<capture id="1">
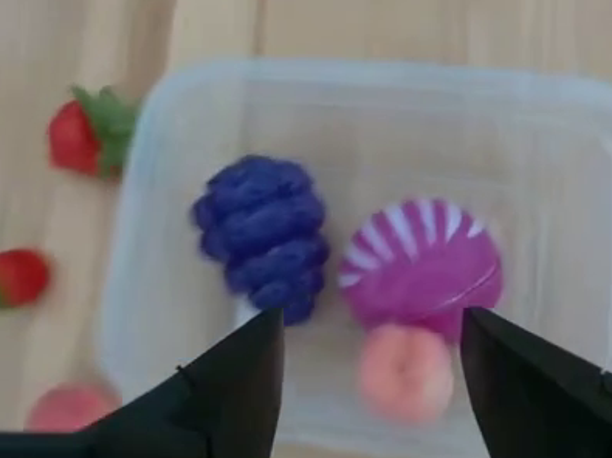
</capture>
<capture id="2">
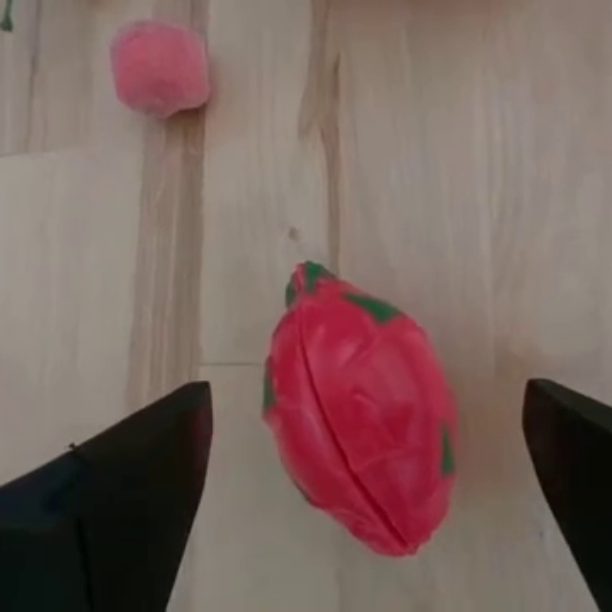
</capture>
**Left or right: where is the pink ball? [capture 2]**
left

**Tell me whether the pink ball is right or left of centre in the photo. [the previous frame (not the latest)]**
right

